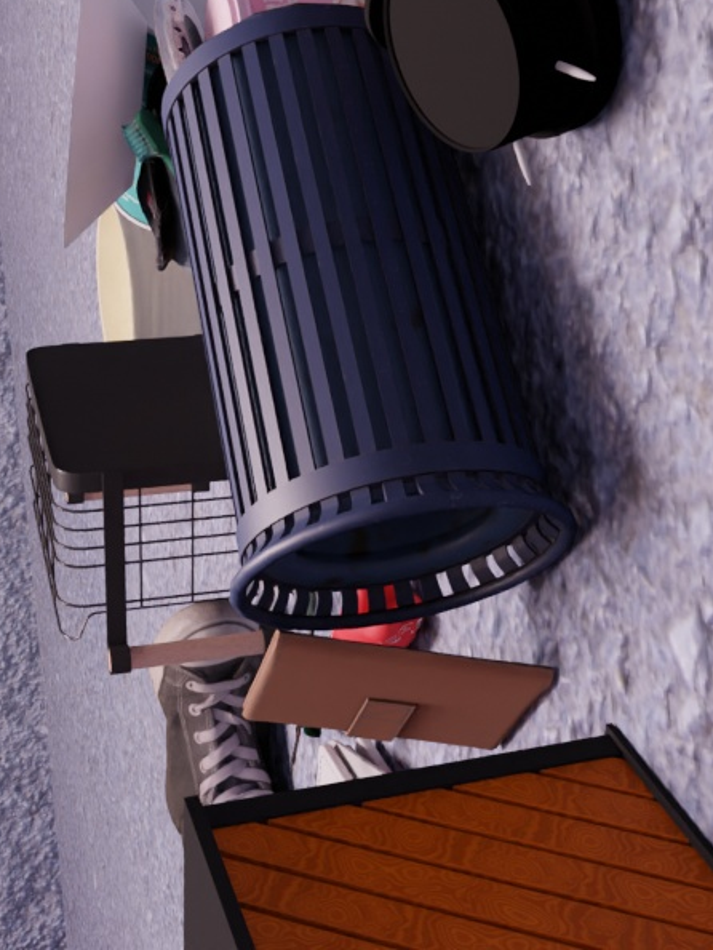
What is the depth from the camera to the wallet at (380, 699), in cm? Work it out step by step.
Opposite edges: (256, 675), (531, 713)
Actual size across the view: about 12.2 cm
Apparent size = sqrt((531 - 256)^2 + (713 - 675)^2) = 278 px
Focal length: about 1470 px
Distance = focal length * actual size / apparent size = 1470 * 12.2 / 278 = 64.5 cm
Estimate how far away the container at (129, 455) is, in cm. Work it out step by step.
Opposite edges: (107, 340), (157, 663)
Actual size across the view: about 21.6 cm
Apparent size = sqrt((157 - 107)^2 + (663 - 340)^2) = 327 px
Distance = focal length * actual size / apparent size = 1470 * 21.6 / 327 = 97.1 cm
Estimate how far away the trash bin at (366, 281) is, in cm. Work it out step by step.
Opposite edges: (323, 4), (410, 617)
Actual size across the view: about 26.7 cm
Apparent size = sqrt((410 - 323)^2 + (617 - 4)^2) = 619 px
Distance = focal length * actual size / apparent size = 1470 * 26.7 / 619 = 63.4 cm
